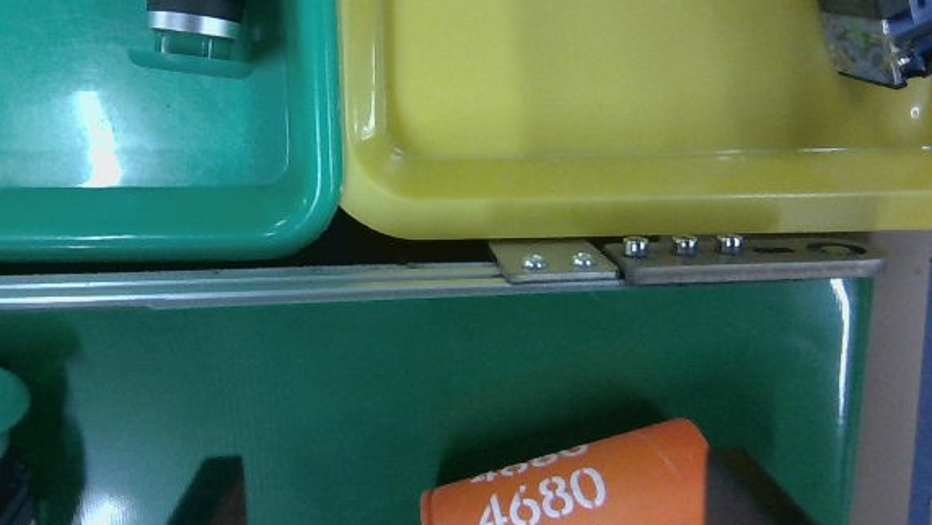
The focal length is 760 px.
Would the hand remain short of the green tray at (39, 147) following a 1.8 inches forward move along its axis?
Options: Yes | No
Yes
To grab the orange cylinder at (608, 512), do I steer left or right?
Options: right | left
right
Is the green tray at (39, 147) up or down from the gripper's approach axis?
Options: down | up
up
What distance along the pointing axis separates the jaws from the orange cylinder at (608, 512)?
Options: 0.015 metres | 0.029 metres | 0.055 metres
0.055 metres
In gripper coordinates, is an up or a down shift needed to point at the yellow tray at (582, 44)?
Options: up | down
up
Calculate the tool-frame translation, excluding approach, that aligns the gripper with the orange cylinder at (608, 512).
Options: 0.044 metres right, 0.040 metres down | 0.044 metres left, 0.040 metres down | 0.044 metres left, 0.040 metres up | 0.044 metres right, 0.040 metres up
0.044 metres right, 0.040 metres down
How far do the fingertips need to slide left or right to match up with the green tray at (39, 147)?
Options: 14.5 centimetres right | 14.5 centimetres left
14.5 centimetres left
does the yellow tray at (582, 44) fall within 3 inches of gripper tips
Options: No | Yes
No
